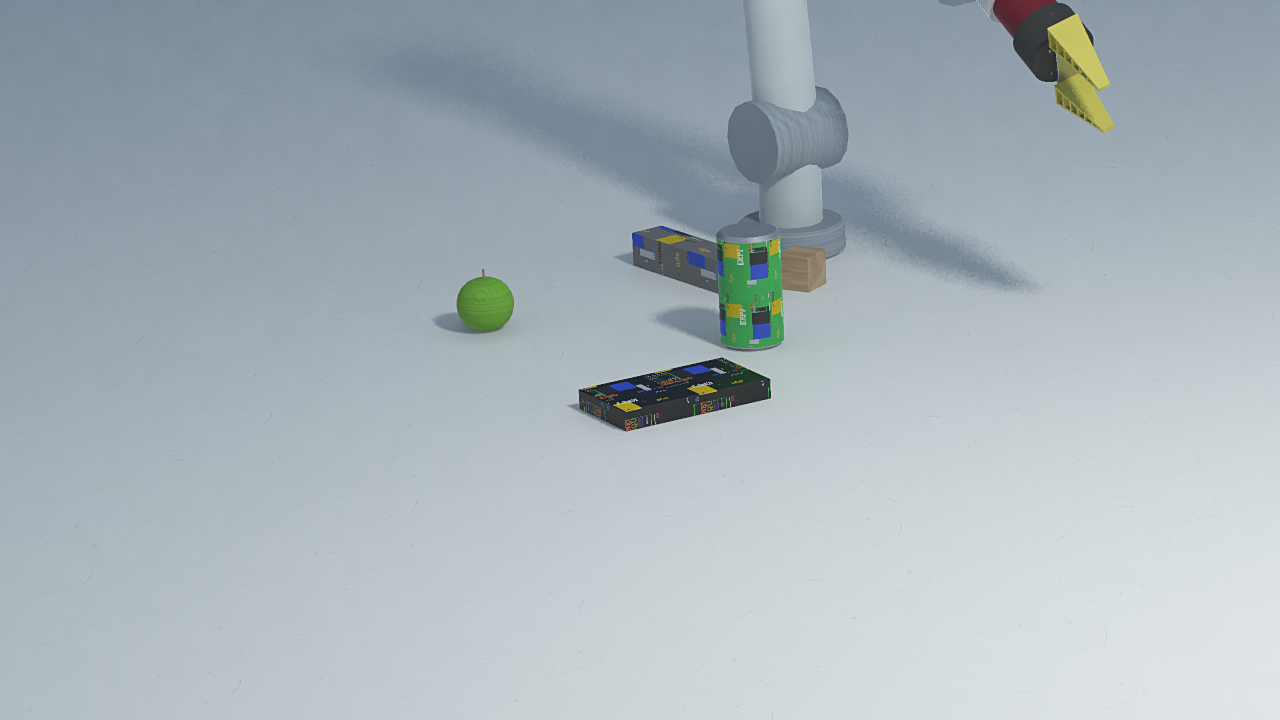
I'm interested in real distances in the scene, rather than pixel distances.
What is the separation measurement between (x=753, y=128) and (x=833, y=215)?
0.486 feet

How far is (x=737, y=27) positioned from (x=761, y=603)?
7.199 ft

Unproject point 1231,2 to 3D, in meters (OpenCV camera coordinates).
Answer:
(0.788, -0.476, 6.135)

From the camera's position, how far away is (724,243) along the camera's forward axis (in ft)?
15.483

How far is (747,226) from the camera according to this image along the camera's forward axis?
4750 millimetres

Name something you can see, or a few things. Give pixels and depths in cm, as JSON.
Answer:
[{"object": "box", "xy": [677, 256], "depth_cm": 499.6}]

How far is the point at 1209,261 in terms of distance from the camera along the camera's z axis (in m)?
4.980

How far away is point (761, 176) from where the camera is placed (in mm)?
5031

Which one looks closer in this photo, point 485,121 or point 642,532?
point 642,532

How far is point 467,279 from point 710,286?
280 mm

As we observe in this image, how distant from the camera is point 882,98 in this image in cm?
572.9

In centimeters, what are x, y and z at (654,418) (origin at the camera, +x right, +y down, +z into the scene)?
(1.4, 5.8, 452.6)

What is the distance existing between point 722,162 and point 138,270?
0.747 meters

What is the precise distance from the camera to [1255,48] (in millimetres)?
5886

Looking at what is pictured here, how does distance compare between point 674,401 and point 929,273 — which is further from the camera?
point 929,273

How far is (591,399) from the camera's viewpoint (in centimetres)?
456.3

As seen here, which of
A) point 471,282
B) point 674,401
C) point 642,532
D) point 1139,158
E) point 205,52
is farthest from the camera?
point 205,52

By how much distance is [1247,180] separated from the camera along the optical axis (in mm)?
5286
